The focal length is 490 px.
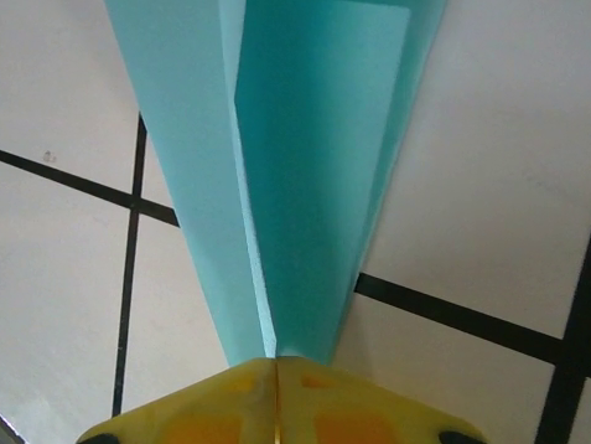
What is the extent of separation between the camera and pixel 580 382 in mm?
73

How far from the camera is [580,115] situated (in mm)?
70

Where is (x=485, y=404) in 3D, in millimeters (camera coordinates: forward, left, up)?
(81, -30, -29)

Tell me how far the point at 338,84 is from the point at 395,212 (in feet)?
0.083

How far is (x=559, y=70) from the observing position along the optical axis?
70 mm

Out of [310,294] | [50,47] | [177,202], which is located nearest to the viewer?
[310,294]

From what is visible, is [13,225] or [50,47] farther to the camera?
[13,225]

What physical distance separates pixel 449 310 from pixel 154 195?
0.075 metres

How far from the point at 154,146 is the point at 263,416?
0.245ft

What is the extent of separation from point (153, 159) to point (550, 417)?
97 mm

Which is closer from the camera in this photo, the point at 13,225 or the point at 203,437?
the point at 203,437

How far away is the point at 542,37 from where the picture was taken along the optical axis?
0.071 metres

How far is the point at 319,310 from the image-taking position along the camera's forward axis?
0.095 meters

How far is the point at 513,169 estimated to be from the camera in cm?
7.5

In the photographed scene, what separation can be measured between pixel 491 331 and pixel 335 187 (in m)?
0.035

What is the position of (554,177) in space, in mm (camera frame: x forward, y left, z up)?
(72, -37, 6)

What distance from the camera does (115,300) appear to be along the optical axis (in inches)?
5.29

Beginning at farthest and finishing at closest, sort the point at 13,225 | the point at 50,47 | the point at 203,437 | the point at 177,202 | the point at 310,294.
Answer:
1. the point at 13,225
2. the point at 50,47
3. the point at 177,202
4. the point at 310,294
5. the point at 203,437

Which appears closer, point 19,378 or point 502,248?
point 502,248

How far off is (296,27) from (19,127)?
11.3 cm

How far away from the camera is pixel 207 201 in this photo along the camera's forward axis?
0.110 metres

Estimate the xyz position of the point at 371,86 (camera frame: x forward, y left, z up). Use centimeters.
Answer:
(8.5, -1.3, 2.4)

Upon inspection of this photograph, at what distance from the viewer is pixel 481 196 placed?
78 mm
